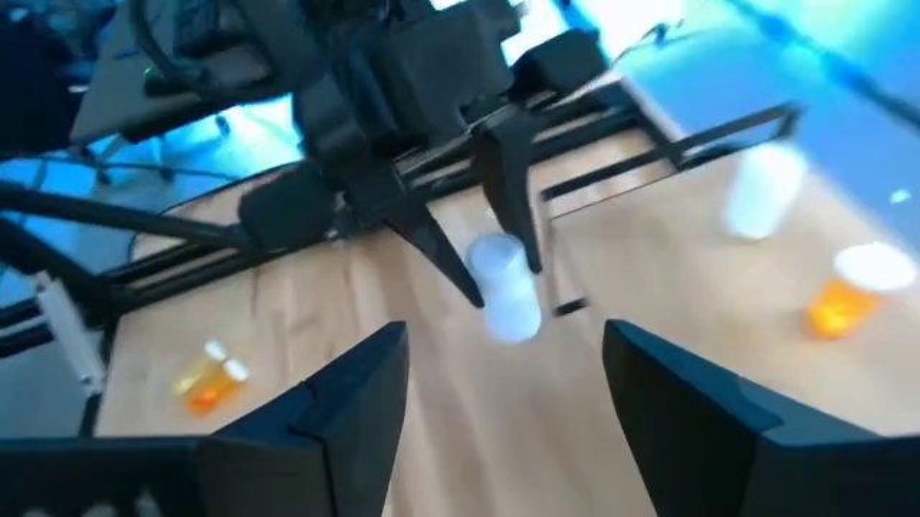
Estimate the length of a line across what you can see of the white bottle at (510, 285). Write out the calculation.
True size ≈ 2.8 cm
Opposite edges: (484, 294), (533, 279)
Apparent size = √((533 − 484)² + (294 − 279)²) = 51 px
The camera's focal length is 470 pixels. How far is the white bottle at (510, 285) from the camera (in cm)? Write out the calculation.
Distance = focal length × true size / apparent size = 470 × 2.8 / 51 = 25.8 cm
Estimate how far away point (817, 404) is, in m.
0.249
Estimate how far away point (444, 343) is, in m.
0.488
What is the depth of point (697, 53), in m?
2.007
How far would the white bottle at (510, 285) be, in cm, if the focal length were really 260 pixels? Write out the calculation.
Distance = focal length × true size / apparent size = 260 × 2.8 / 51 = 14.3 cm
